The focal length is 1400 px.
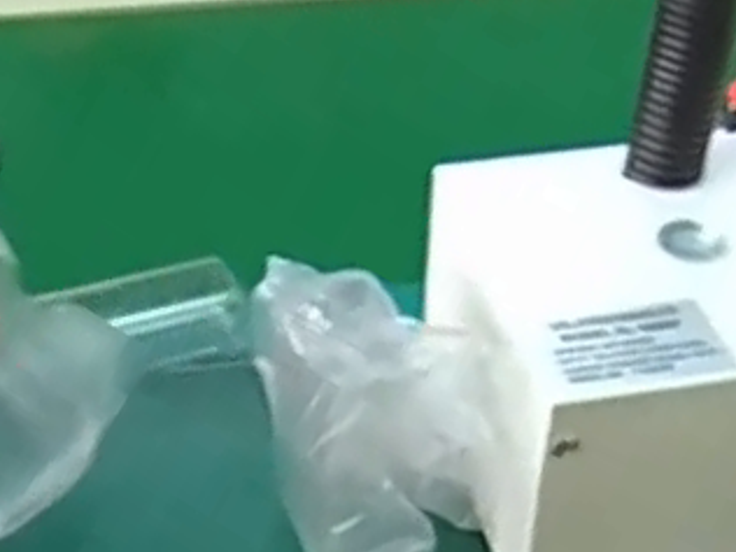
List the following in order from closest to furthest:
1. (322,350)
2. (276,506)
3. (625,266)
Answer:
(322,350), (625,266), (276,506)

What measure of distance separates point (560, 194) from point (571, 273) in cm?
4.0

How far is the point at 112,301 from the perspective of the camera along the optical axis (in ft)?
1.868

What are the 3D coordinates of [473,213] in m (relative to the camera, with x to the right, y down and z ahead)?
(0.037, -0.022, 0.489)

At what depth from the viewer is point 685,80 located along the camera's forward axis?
0.479m

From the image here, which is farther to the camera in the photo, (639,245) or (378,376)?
(639,245)

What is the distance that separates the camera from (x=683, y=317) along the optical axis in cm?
44.0

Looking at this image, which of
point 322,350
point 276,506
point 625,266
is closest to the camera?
point 322,350

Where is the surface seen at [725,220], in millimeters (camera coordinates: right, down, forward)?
(122, -19, 484)

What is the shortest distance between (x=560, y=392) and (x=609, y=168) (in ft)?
0.375

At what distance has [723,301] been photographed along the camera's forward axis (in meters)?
0.452

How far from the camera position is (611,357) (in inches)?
16.82

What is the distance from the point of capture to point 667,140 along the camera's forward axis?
490 millimetres

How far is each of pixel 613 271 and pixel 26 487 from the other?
217mm

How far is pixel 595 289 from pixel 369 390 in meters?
0.083

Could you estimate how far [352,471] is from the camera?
44.3 centimetres

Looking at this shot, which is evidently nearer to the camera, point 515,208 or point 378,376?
point 378,376

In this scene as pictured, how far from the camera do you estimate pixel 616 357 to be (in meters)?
0.427

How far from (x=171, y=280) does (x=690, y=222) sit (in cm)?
21.3

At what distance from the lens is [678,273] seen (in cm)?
46.3

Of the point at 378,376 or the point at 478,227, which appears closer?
the point at 378,376

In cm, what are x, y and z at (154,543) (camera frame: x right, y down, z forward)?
(-7.7, 9.7, 50.5)

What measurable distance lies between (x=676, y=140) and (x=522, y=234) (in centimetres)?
6.5
